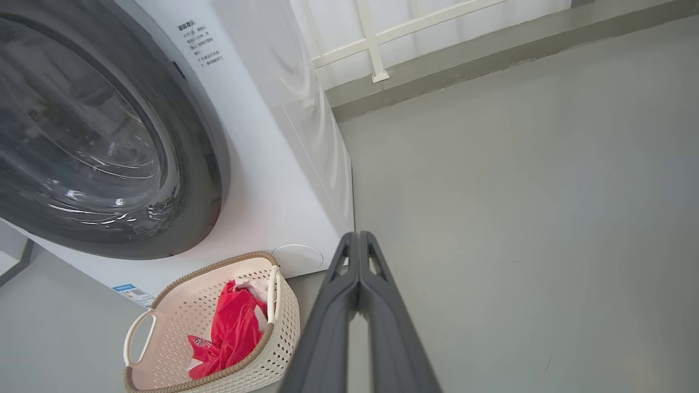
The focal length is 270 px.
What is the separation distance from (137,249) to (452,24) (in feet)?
4.287

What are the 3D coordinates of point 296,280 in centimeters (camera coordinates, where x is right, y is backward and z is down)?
(-11.3, -59.5, 19.0)

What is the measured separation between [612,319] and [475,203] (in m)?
0.289

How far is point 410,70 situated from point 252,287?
3.335 feet

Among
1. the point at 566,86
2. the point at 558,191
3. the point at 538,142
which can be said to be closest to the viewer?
the point at 558,191

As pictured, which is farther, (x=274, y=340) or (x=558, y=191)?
(x=558, y=191)

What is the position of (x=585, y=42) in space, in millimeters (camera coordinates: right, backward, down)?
(849, -918, -548)

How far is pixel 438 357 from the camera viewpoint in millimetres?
395

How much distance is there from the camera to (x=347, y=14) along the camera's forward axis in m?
1.014

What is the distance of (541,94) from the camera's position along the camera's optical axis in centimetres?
78.1

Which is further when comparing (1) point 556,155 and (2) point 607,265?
(1) point 556,155

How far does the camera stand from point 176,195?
40.0 centimetres

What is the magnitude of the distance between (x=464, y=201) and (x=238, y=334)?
1.661 ft

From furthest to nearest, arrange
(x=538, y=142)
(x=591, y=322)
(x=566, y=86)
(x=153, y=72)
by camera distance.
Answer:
(x=566, y=86)
(x=538, y=142)
(x=591, y=322)
(x=153, y=72)

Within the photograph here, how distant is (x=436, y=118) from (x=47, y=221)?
977 millimetres

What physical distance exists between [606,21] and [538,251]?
0.978 metres

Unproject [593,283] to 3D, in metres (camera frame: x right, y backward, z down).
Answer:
(0.373, -0.393, 0.133)

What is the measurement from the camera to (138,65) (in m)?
0.275

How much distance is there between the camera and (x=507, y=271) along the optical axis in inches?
17.86

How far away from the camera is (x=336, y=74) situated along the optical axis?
45.40 inches

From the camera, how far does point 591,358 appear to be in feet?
1.085

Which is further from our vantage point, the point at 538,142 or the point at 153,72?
the point at 538,142

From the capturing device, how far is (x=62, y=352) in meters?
0.701
